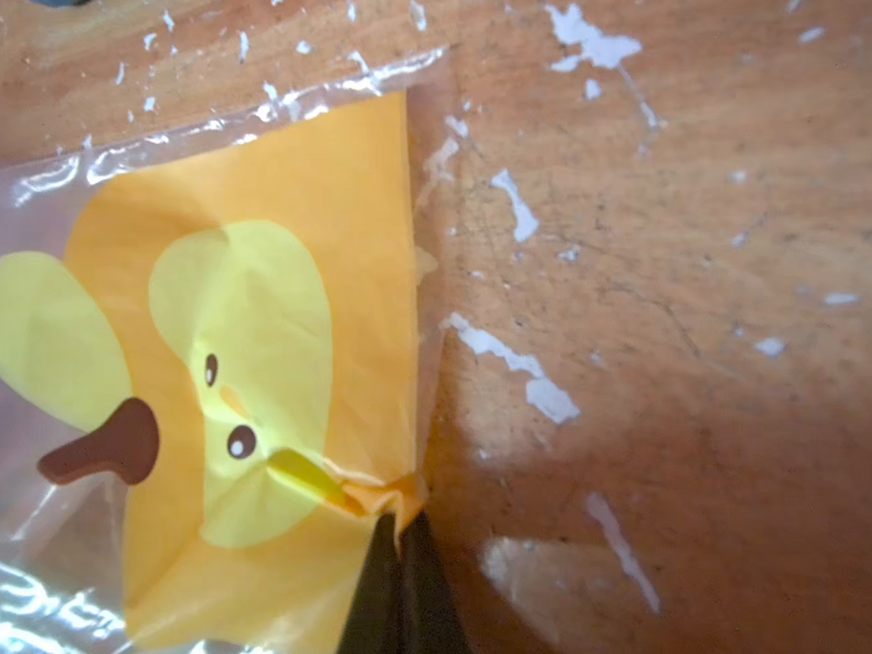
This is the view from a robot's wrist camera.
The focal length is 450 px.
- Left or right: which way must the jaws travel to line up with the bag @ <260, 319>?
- Left.
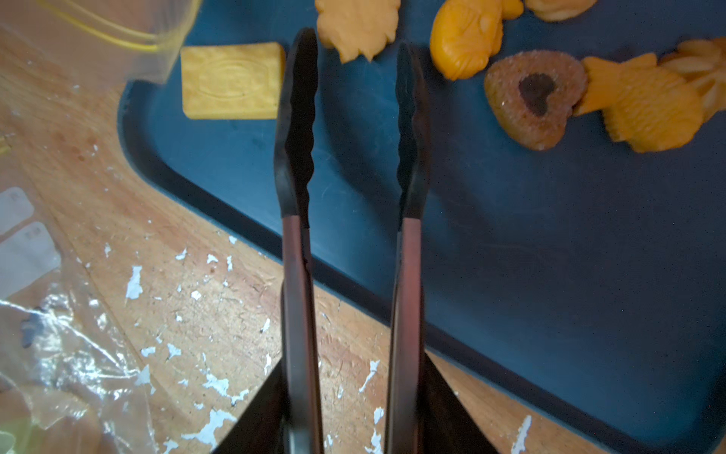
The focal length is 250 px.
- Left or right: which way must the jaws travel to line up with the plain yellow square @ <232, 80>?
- Left.
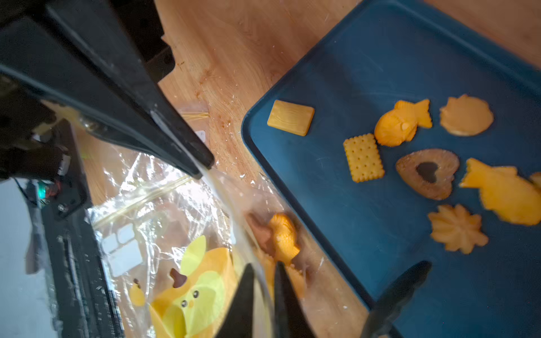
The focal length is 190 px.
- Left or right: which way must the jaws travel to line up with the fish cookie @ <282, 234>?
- Right.
